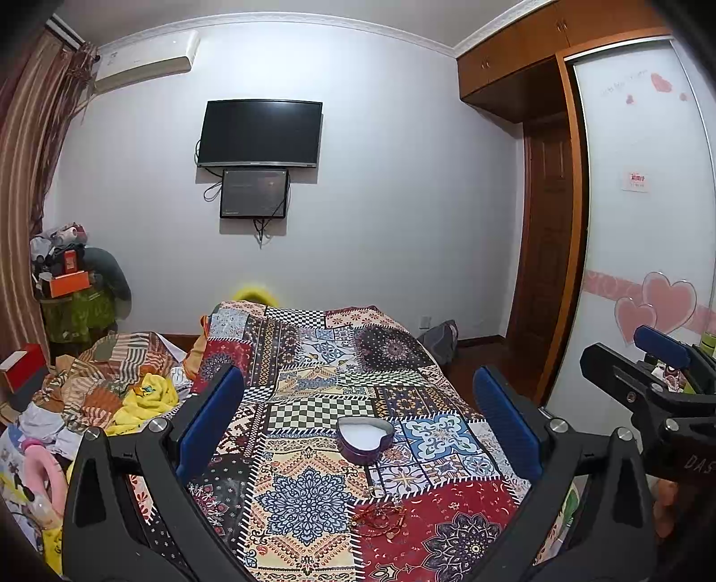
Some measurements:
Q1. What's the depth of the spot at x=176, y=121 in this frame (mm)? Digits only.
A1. 1206

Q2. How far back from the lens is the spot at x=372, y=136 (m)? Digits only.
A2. 1.589

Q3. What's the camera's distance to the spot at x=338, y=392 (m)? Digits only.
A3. 0.564

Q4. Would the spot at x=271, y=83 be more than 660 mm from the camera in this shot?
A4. Yes

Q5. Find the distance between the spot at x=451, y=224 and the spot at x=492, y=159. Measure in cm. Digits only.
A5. 70.9

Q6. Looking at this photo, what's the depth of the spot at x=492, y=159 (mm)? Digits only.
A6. 1867

